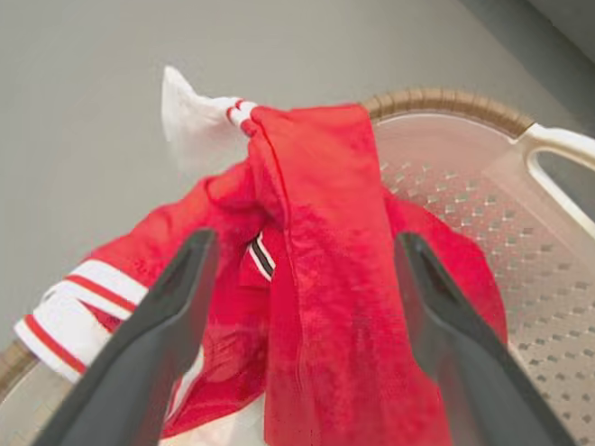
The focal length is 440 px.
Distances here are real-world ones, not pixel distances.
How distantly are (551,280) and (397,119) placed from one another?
0.132m

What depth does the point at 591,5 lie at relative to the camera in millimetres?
305

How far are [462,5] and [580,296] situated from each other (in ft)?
1.131

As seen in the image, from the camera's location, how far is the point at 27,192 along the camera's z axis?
37.0 cm

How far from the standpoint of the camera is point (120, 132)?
39.2 centimetres

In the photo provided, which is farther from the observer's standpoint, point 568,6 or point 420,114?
point 568,6

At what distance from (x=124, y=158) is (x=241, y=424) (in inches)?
9.48

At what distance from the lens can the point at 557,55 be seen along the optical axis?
0.432m

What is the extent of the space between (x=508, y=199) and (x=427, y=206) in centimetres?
4.3

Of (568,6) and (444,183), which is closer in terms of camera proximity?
(444,183)

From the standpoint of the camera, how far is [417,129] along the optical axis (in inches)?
8.38

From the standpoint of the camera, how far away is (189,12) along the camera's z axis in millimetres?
441

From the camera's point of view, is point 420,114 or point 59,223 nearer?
point 420,114

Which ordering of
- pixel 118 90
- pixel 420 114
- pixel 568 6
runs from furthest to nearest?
pixel 118 90
pixel 568 6
pixel 420 114

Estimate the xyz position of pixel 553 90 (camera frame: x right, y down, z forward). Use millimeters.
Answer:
(244, -127, 417)

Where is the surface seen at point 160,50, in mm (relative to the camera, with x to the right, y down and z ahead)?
(-133, -168, 424)

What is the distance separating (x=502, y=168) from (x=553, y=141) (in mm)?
36

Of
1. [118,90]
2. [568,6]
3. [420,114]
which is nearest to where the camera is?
[420,114]

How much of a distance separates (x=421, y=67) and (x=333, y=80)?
0.287 ft

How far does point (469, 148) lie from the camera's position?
219mm

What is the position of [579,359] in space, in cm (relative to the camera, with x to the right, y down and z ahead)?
(16.6, 8.1, 25.8)

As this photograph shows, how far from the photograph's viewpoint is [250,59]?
16.64 inches

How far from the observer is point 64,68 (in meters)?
0.414
